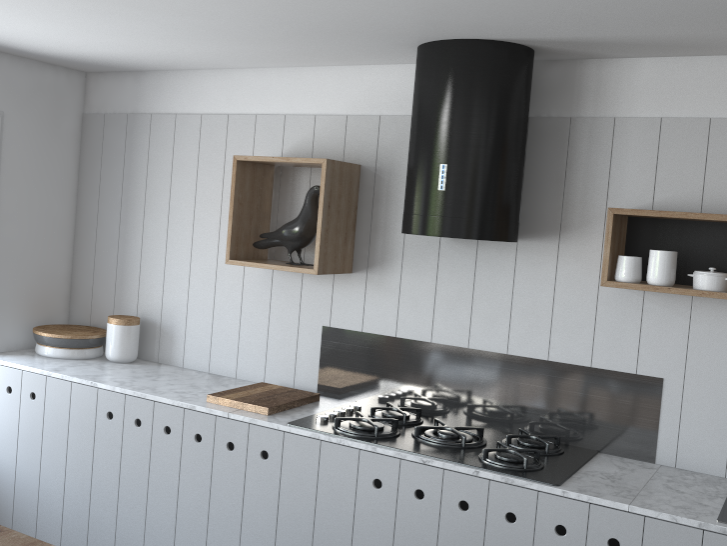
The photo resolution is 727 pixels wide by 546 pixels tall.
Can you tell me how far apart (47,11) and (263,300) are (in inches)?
61.1

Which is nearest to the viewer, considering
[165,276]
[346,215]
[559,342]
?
[559,342]

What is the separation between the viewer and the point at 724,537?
257 cm

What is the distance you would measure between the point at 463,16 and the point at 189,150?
1.78 meters

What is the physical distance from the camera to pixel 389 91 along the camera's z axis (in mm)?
3620

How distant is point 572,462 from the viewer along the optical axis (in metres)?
3.08

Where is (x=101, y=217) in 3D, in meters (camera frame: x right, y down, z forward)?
(-1.32, -0.28, 4.33)

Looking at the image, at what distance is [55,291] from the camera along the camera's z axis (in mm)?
4337

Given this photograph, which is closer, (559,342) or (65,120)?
(559,342)

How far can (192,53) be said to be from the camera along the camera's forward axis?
3622 mm

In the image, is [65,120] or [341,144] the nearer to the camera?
[341,144]

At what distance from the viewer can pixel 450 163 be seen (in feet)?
10.0

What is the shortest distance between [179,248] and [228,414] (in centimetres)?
109

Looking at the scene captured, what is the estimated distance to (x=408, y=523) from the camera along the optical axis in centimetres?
299

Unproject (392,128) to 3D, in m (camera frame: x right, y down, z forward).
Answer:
(0.12, -0.59, 3.61)

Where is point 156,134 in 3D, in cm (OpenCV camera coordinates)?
(-100, -67, 416)

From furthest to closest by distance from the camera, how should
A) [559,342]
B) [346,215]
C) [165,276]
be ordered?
[165,276] → [346,215] → [559,342]

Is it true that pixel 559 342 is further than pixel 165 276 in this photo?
No

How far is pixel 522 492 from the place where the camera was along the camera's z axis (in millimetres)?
2817

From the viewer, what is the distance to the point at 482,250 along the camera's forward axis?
11.3 feet

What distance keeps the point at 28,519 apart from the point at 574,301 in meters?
2.50

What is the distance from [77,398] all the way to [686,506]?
7.71ft

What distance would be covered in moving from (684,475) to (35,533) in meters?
2.64
